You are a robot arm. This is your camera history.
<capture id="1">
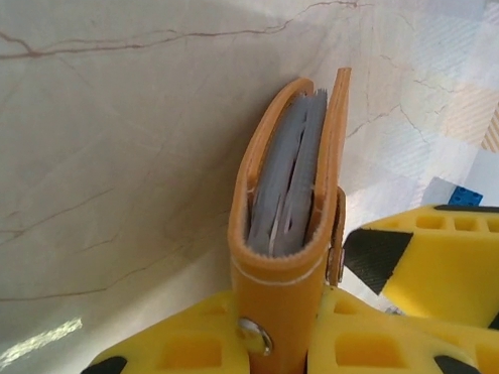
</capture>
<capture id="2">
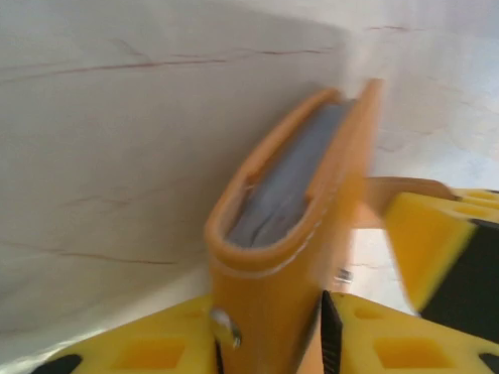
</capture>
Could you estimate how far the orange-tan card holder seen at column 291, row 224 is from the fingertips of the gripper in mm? 30
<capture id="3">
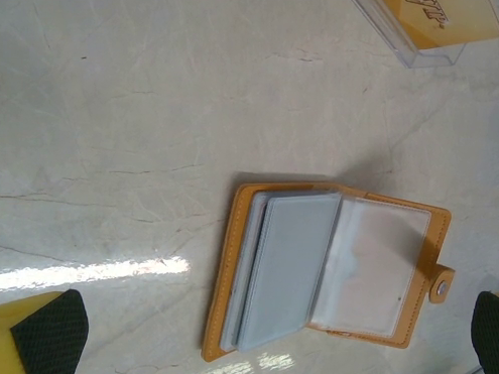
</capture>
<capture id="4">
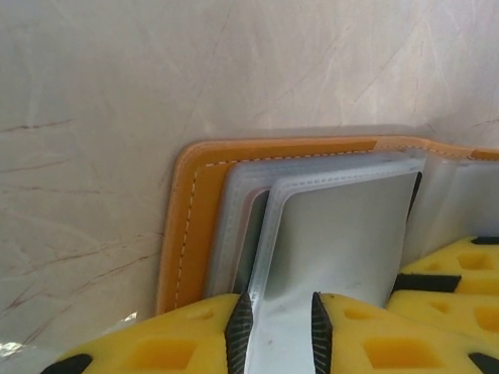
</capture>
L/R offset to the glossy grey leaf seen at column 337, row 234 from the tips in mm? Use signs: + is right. +15
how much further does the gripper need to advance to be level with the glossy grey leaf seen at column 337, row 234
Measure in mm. 13
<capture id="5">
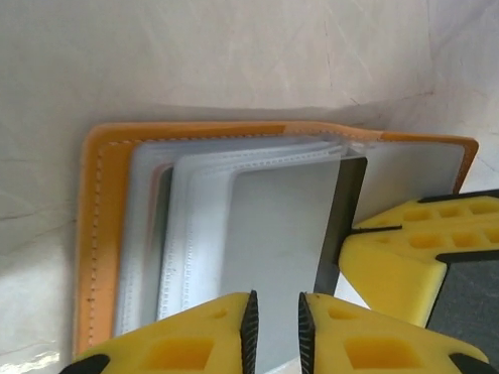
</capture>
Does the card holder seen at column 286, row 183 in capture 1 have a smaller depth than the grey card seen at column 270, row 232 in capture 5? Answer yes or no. yes
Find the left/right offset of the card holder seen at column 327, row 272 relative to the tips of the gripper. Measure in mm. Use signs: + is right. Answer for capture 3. +34
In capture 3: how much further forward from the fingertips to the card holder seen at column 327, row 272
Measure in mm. 135
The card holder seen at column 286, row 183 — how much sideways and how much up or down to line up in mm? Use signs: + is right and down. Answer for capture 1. +1, -36
